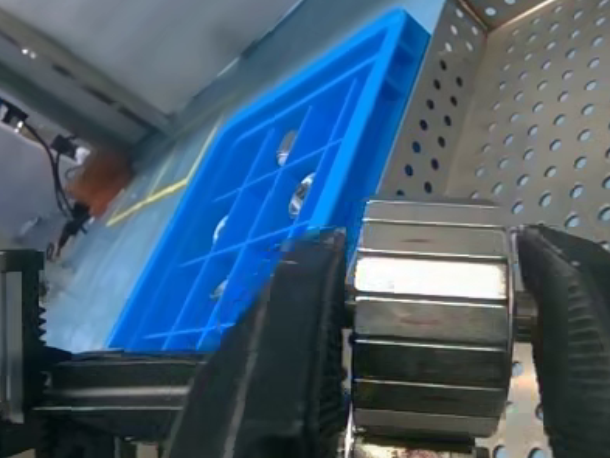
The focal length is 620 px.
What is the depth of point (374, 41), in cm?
39.3
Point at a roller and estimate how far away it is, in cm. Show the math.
Pixel: (429, 323)
Endpoints: (353, 373), (510, 376)
Span in pixels = √((510 - 353)² + (376 - 373)²) = 157 px
True span ≈ 2.2 cm
Depth = focal length × true span / span in pixels = 620 × 2.2 / 157 = 8.7 cm
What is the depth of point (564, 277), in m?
0.080
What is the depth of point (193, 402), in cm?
6.4
